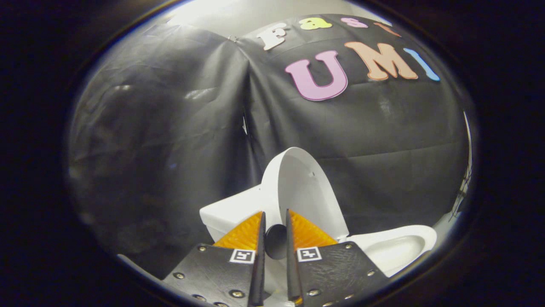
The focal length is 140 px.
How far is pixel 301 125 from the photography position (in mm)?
722

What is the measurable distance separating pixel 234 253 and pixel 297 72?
35.67 inches

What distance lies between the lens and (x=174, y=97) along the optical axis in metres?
0.43

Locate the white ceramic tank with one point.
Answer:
(230, 211)

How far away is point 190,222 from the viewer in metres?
0.41

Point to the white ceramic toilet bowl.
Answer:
[395, 247]

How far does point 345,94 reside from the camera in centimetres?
56.4

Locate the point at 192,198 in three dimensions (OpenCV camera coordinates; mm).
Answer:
(-312, 166, 434)

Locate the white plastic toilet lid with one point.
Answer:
(298, 188)

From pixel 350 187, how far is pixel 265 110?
0.67 m

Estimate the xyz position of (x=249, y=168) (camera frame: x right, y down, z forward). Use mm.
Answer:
(-132, 54, 686)

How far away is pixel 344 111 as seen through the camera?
58.6 cm

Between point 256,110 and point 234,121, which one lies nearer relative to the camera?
point 234,121

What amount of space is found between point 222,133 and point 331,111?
0.53m

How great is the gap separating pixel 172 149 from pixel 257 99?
0.57 meters

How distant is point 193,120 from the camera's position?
0.47m

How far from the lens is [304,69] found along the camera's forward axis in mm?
641

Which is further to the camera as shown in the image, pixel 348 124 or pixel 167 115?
pixel 348 124

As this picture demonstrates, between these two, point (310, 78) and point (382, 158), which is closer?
point (382, 158)

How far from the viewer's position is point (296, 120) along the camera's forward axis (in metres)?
0.73
